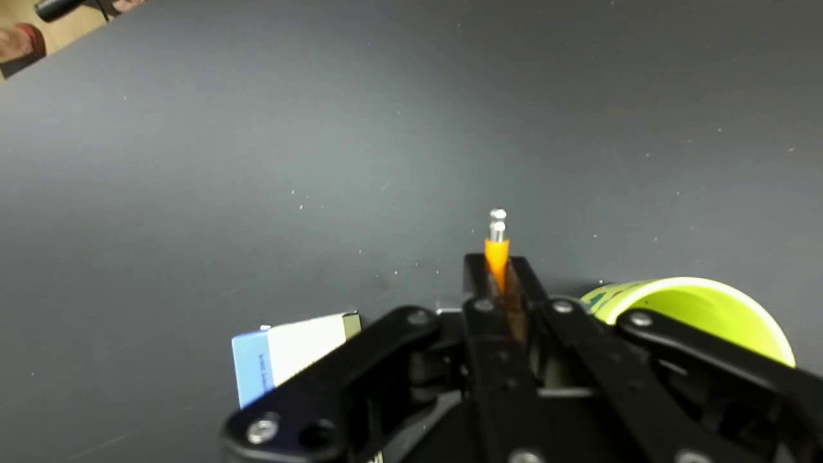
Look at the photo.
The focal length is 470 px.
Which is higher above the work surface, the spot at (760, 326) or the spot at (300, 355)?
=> spot at (760, 326)
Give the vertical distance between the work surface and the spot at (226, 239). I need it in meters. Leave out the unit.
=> 0.000
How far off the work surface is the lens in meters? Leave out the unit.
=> 0.326
